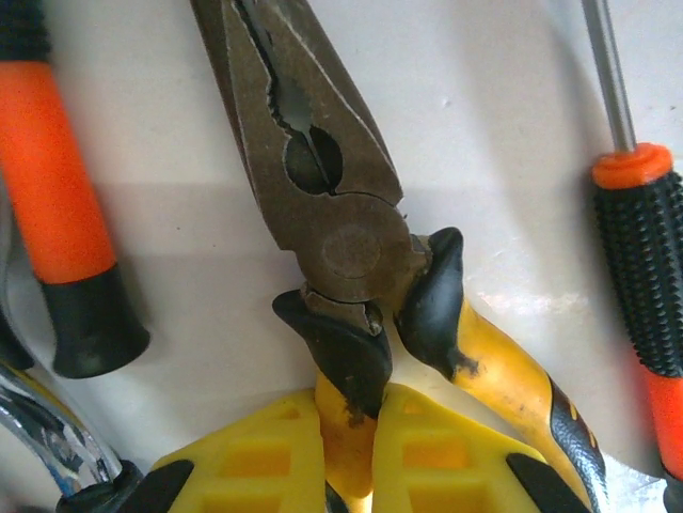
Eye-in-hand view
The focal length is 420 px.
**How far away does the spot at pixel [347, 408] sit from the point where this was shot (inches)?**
Its depth is about 3 in.

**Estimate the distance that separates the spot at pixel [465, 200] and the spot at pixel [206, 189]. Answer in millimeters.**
My estimate is 46 mm.

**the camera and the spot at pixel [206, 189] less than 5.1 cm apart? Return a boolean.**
False

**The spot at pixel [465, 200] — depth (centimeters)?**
I'd say 8 cm.

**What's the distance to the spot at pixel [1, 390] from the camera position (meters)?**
0.08 m or so.

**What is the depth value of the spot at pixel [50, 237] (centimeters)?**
The camera is 7 cm from the spot at pixel [50, 237].

